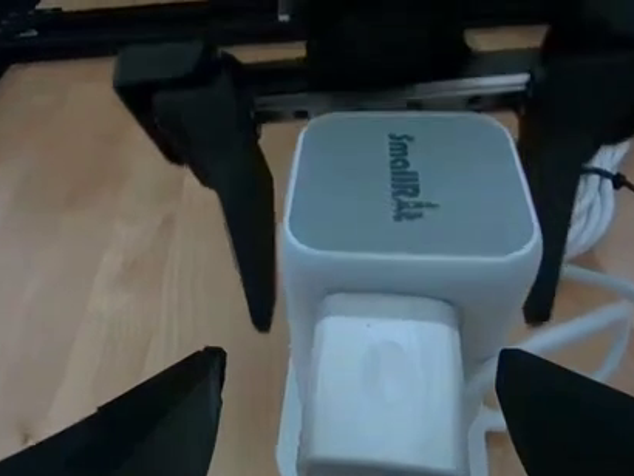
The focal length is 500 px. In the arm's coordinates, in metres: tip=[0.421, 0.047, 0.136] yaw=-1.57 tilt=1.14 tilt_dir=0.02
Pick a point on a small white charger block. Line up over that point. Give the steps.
Small white charger block: pixel (378, 385)
Going straight down, the gripper lands at: (357, 370)
Gap right in the image: about 0.003 m
Gap up in the image: about -0.006 m
Image right, in the arm's axes = (cos(yaw), sin(yaw)) = (cos(-1.57), sin(-1.57)) = (0.001, -1.000)
Image up, in the arm's axes = (-sin(yaw), cos(yaw)) = (1.000, 0.001)
Move = gap right * image right + gap up * image up = 0.003 * (0.001, -1.000) + (-0.006) * (1.000, 0.001) = (-0.006, -0.003) m
New position = tip + move = (0.421, 0.047) + (-0.006, -0.003) = (0.415, 0.044) m
Length of the move = sqrt((-0.006)^2 + (-0.003)^2) = 0.007 m
Lined up before the move (within 0.02 m)? 0.007 < 0.02, so yes
